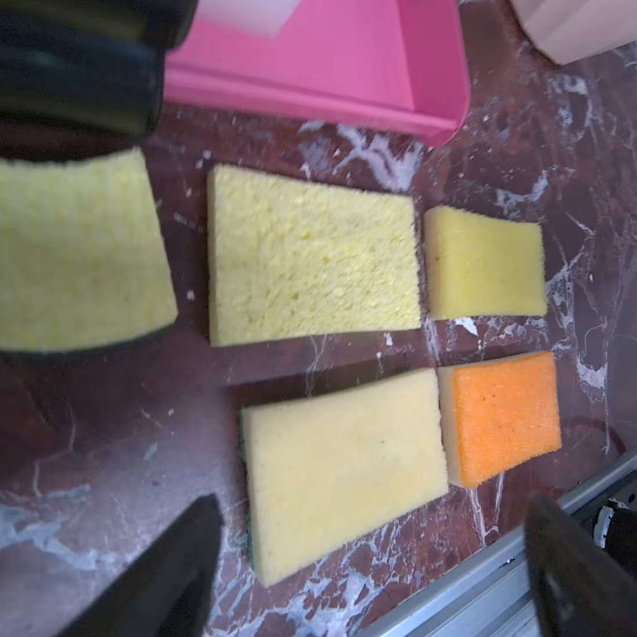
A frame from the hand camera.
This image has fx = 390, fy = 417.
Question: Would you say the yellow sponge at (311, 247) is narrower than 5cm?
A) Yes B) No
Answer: B) No

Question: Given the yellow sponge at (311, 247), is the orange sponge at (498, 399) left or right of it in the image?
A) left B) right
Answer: B) right

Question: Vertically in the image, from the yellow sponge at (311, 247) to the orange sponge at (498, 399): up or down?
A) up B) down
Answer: B) down

